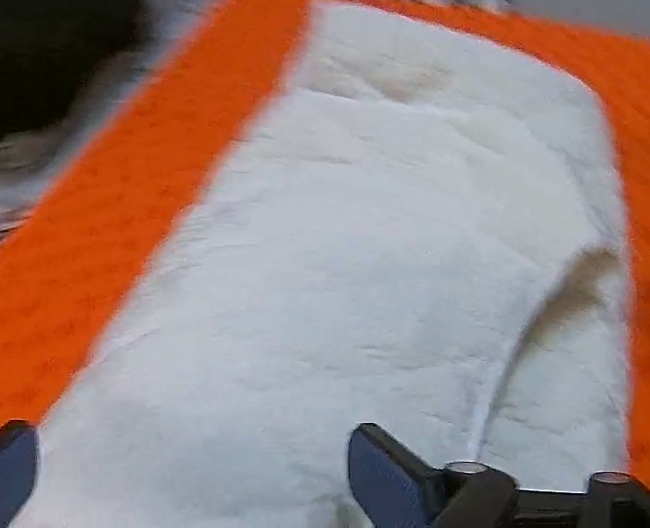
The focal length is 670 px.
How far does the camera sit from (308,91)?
35.4 cm

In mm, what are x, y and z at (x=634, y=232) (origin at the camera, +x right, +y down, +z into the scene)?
(177, -18, 350)

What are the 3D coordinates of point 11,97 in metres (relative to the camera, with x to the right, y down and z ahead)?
(-0.194, -0.107, 0.377)

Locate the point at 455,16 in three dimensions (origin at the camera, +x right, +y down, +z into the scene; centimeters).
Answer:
(11.5, -20.4, 52.4)

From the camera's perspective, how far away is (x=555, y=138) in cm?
34.1

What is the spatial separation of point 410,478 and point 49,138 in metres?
0.381

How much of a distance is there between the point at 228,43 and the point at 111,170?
170 mm

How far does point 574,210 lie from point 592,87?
0.222m

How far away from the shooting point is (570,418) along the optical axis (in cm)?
24.1

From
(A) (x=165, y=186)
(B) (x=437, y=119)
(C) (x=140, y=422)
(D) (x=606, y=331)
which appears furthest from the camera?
(A) (x=165, y=186)

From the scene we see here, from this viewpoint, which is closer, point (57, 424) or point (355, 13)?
point (57, 424)

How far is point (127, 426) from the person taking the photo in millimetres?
200

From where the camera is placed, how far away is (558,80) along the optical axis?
1.179ft

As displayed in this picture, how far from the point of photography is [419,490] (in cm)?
10.5

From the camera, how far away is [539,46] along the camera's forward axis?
48.7cm

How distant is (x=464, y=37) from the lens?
35.5 centimetres

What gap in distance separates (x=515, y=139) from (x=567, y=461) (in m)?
0.154

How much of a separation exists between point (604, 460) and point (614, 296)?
0.081 metres

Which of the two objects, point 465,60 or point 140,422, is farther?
point 465,60

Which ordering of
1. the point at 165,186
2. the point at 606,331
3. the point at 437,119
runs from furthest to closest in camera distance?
the point at 165,186
the point at 437,119
the point at 606,331

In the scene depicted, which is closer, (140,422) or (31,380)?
(140,422)

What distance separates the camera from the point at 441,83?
343mm

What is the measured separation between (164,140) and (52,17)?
0.118 meters
